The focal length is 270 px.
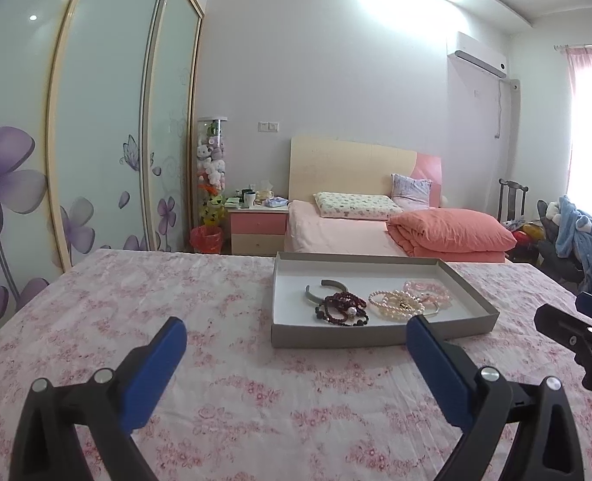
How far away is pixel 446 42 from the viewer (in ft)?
6.22

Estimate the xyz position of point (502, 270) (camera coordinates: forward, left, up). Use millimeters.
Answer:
(518, -518, -73)

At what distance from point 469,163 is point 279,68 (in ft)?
7.12

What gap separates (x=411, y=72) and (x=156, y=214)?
99.66 inches

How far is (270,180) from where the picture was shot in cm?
230.2

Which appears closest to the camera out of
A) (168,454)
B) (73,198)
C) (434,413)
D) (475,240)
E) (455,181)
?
(168,454)

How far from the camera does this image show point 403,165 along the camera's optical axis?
2261mm

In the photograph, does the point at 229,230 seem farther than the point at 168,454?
Yes

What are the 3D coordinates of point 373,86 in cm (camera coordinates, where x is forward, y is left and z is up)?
(207.5, -70.6, 140.7)

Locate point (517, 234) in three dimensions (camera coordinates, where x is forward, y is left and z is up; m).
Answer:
(1.761, -1.969, 0.066)

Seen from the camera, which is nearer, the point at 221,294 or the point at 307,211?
the point at 221,294

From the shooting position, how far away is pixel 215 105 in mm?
2032

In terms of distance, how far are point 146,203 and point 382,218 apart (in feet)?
5.36

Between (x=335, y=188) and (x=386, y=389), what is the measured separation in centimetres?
214.9

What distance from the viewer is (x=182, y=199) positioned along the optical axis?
207.3 cm

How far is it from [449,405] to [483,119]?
329.5cm

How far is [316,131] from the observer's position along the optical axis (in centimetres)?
218.8

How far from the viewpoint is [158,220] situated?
5.202 ft

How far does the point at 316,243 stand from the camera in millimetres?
1455

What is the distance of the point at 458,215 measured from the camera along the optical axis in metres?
1.32

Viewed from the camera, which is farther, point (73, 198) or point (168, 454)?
point (73, 198)

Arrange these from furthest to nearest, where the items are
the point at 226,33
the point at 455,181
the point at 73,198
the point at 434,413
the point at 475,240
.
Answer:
1. the point at 455,181
2. the point at 226,33
3. the point at 475,240
4. the point at 73,198
5. the point at 434,413

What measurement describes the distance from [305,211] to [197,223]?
1.02m
